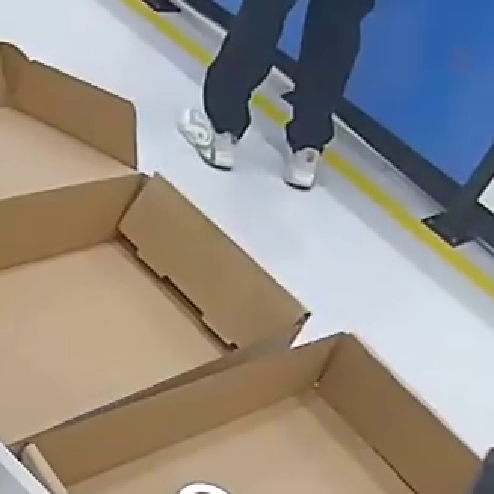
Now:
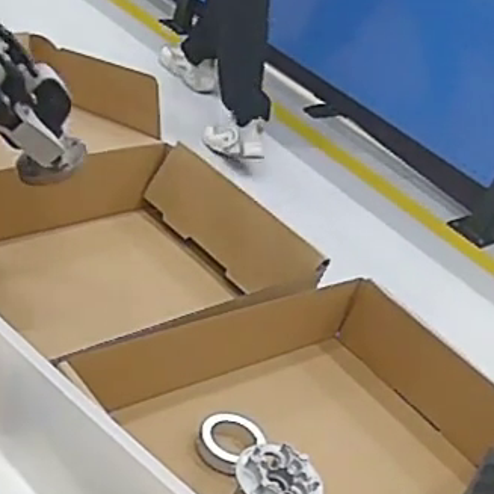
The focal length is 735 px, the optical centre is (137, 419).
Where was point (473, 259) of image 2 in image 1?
[446, 258]
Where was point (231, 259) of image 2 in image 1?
[209, 302]
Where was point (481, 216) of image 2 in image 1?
[455, 214]
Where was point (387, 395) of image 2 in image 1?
[366, 455]
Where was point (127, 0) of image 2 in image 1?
out of view
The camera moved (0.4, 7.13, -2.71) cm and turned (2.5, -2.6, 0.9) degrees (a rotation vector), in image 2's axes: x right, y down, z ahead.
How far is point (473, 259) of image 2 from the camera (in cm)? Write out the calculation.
Same point in image 1: (446, 258)
Lens distortion: too large to triangulate
Depth by eye ≈ 197.9 cm
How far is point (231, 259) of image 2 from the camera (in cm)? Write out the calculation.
Same point in image 1: (209, 302)
Lens distortion: small
Without the rotation = (209, 302) rotated by (-2.5, 2.6, -0.9) degrees = (241, 333)
Parallax in y = 333 − 259 = 74 px
Pixels from centre = 333 − 419 = -86 px
Depth = (focal length × move down − pixels from centre × move ahead) ÷ parallax = (735 × 7.13 − (-86) × (-2.71)) ÷ 74 = (5240.55 − 233.06) ÷ 74 = 5007.49 ÷ 74 = 67.7 cm
